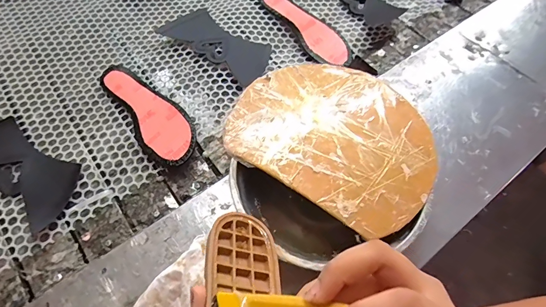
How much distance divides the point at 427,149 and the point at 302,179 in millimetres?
150

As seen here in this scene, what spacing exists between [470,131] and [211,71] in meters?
0.401

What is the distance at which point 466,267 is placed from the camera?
110.4cm

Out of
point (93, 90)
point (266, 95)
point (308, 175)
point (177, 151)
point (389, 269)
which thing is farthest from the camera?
point (93, 90)

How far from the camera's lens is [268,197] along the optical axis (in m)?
0.435

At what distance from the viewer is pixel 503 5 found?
0.629 meters

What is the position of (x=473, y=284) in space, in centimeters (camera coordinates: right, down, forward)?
(65.1, 42.5, 110.2)

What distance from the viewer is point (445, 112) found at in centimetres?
49.9

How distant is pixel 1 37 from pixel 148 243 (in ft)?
1.637

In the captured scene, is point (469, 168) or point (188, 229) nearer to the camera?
point (188, 229)

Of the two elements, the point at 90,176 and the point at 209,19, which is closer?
the point at 90,176

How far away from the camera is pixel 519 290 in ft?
3.555

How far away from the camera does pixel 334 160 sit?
1.258 feet

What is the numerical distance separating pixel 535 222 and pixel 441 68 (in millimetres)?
1340

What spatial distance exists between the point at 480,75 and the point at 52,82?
69.8 centimetres

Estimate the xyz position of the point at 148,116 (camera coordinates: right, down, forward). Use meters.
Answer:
(-0.186, -0.055, 0.506)

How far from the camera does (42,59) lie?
1.915ft

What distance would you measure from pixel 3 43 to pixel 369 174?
65.7 centimetres

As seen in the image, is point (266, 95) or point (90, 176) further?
point (90, 176)

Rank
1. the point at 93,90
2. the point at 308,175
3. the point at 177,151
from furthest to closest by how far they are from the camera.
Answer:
the point at 93,90 > the point at 177,151 > the point at 308,175

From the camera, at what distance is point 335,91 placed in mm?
439

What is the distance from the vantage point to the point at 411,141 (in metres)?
0.398

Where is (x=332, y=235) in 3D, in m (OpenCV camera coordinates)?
(0.071, 0.097, 0.401)
